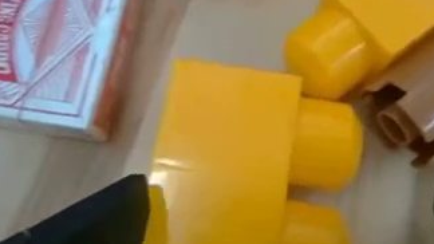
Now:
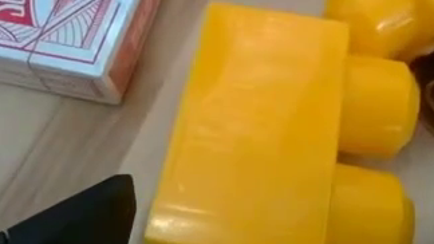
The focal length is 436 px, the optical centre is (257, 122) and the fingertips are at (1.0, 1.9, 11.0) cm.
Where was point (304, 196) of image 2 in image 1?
[259, 239]
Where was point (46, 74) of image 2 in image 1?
[37, 126]
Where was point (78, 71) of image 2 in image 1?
[65, 124]
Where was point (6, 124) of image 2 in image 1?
[7, 163]
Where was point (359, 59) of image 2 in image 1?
[310, 103]
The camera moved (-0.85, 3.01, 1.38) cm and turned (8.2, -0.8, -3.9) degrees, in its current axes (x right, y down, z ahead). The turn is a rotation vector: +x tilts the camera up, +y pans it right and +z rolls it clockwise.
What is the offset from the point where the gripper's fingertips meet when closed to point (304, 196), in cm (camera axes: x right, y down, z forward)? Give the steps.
Match in image 1: (259, 239)
Lens distortion: small
Without the rotation = (259, 239) rotated by (-8.2, 0.8, 3.9) degrees = (255, 309)
Parallax in y = 309 - 196 = 113 px
Pixels from centre = 309 - 122 = 187 px
Depth = (focal length × move down - pixels from centre × move ahead) / parallax = (436 × 3.01 - 187 × 1.38) / 113 = (1312.36 - 258.06) / 113 = 1054.3 / 113 = 9.3 cm
Right of the camera = (x - centre x) × depth / focal length = (304 - 257) × 9.3 / 436 = 1.0 cm
Down from the camera = (y - centre y) × depth / focal length = (196 - 122) × 9.3 / 436 = 1.6 cm
Offset = (right, down, depth) - fingertips = (1.0, 1.6, 9.3) - (1.0, 1.9, 11.0) = (0.0, -0.3, -1.7) cm
Would the fingertips close on that exact spot? yes
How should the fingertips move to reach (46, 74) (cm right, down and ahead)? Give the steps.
Match in image 1: (37, 126)
Lens distortion: small
Without the rotation = (37, 126) rotated by (-8.2, 0.8, 3.9) degrees = (41, 174)
Parallax in y = 174 - 74 = 100 px
Pixels from centre = 174 - 122 = 52 px
Depth = (focal length × move down - pixels from centre × move ahead) / parallax = (436 × 3.01 - 52 × 1.38) / 100 = (1312.36 - 71.76) / 100 = 1240.6 / 100 = 12.4 cm
Right of the camera = (x - centre x) × depth / focal length = (46 - 257) × 12.4 / 436 = -6.0 cm
Down from the camera = (y - centre y) × depth / focal length = (74 - 122) × 12.4 / 436 = -1.4 cm
Offset = (right, down, depth) - fingertips = (-6.0, -1.4, 12.4) - (1.0, 1.9, 11.0) = (-7.0, -3.3, 1.4) cm
Would the fingertips close on that exact spot? no
